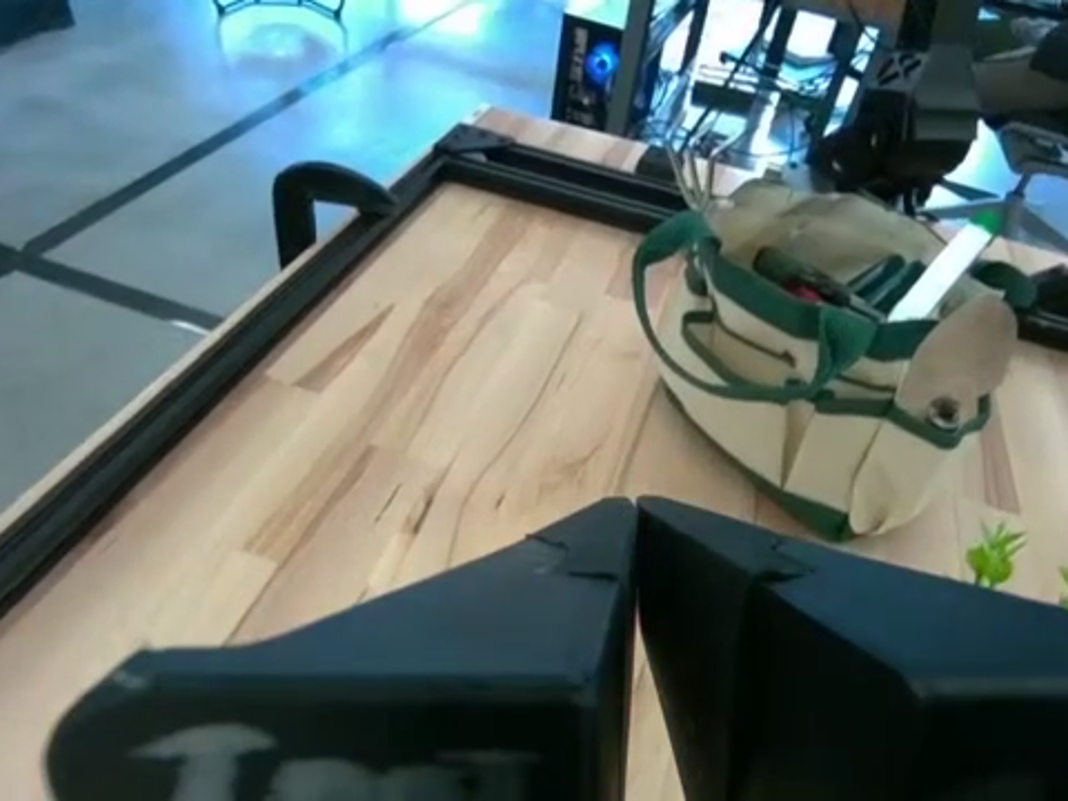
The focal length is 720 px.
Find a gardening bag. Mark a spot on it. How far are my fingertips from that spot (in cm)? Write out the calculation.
Where the fingertips would meet: at (636, 533), depth: about 11.0 cm
Gardening bag: at (784, 366), depth: about 36.9 cm
Ahead = object depth - fingertip depth = 36.9 - 11.0 = 25.9 cm
Right of the fingertips: about 10.0 cm
Down from the fingertips: about -4.0 cm
Distance = sqrt(ahead^2 + right^2 + down^2) = sqrt(25.9^2 + 10.0^2 + (-4.0)^2) = 28.1 cm
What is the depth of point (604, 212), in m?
0.648
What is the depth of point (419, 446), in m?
0.429
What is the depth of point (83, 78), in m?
2.662
